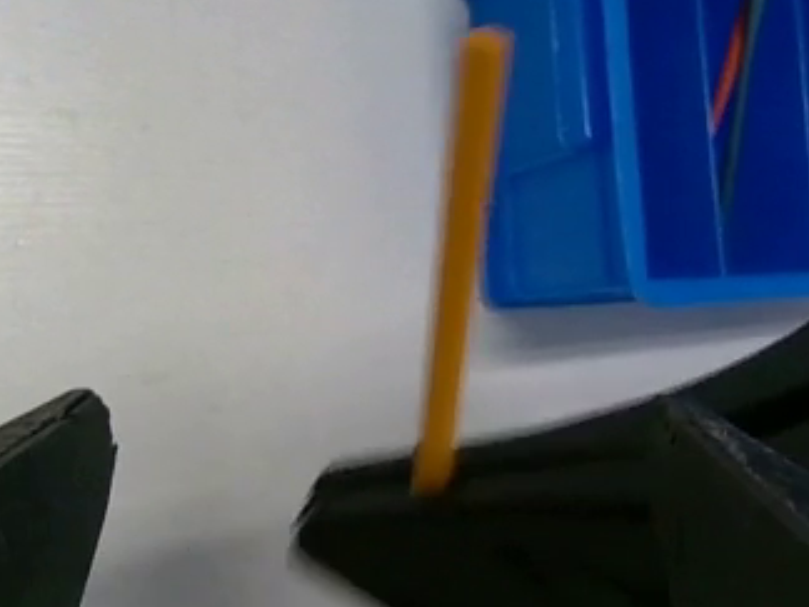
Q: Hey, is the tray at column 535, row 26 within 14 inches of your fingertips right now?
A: yes
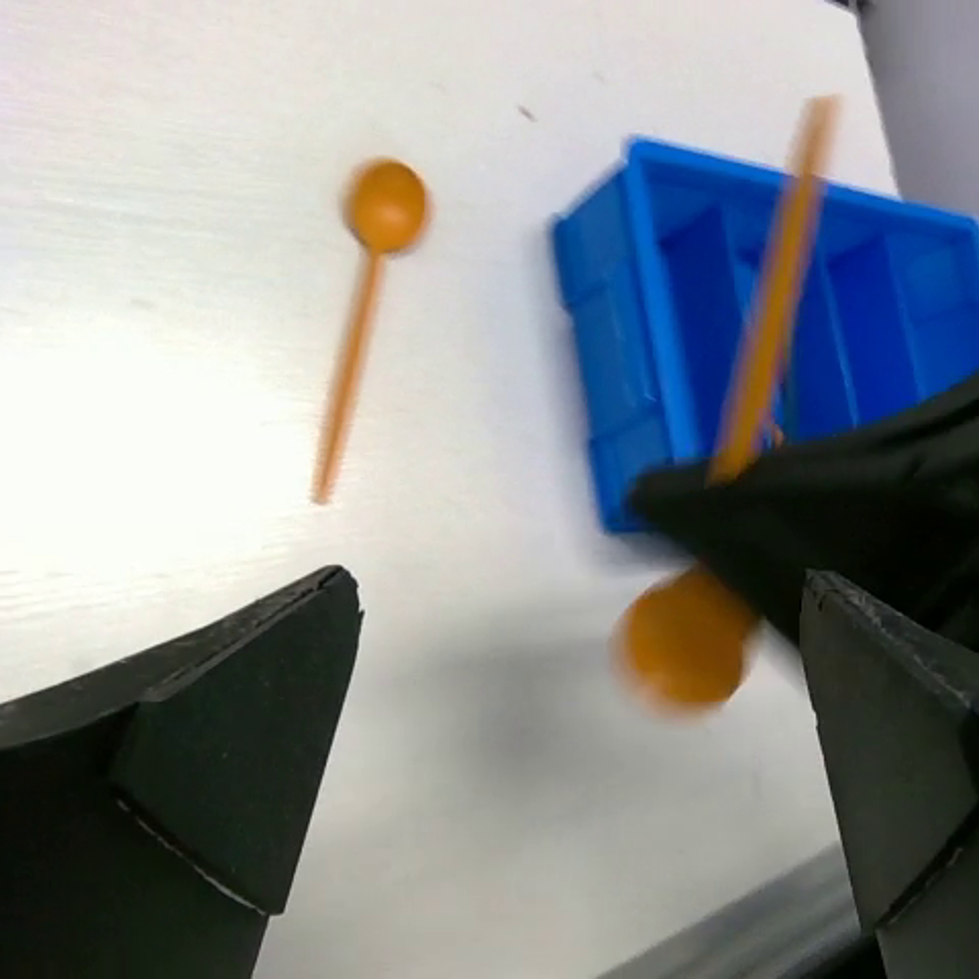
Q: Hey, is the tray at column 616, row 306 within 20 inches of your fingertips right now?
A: yes
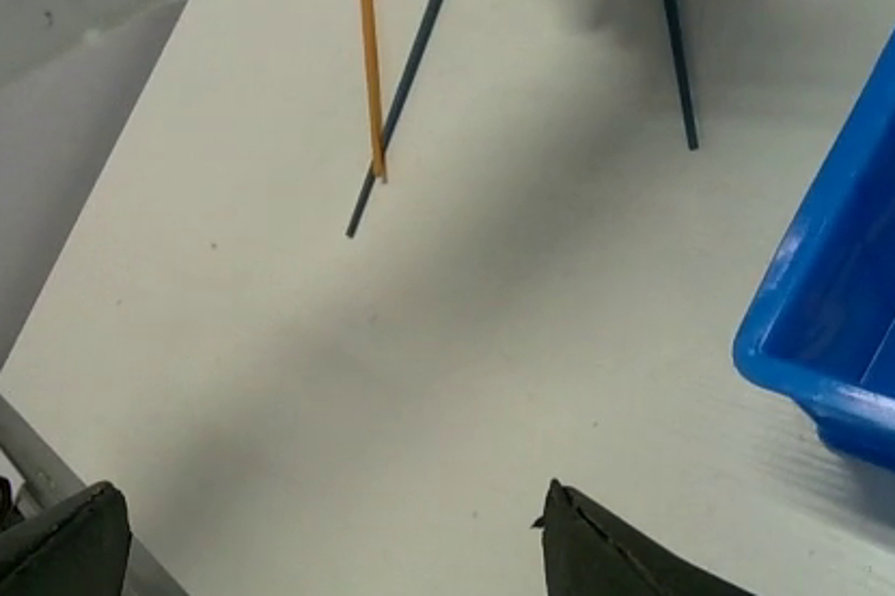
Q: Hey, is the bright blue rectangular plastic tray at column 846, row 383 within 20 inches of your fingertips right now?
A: yes
